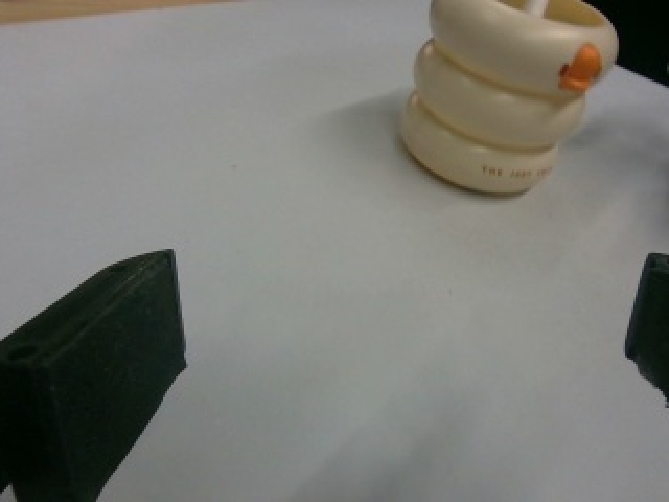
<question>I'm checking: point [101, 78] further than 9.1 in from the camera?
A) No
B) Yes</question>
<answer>B)</answer>
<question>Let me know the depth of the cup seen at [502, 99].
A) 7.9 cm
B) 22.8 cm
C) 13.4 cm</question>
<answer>B)</answer>
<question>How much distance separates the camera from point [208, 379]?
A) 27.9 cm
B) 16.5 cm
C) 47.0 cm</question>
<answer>B)</answer>
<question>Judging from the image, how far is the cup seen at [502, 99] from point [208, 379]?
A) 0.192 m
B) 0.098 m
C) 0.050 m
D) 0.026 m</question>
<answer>A)</answer>
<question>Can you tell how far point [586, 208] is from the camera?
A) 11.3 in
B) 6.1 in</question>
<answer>A)</answer>
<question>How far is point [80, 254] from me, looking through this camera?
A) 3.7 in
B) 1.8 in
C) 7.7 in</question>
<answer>C)</answer>
